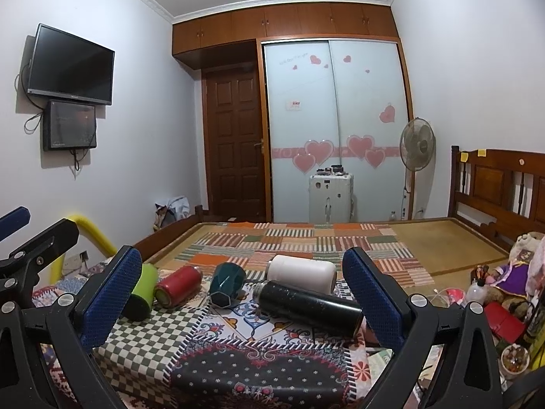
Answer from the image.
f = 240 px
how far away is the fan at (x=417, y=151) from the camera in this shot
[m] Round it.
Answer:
1.50 m
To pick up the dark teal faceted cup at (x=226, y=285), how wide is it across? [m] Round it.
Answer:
0.06 m
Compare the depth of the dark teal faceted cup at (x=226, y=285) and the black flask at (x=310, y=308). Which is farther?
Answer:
the dark teal faceted cup
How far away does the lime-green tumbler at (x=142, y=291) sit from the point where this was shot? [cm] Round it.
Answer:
40 cm
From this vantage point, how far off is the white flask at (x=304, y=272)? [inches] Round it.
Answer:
17 in
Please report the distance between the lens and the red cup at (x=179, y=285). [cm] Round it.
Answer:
45 cm
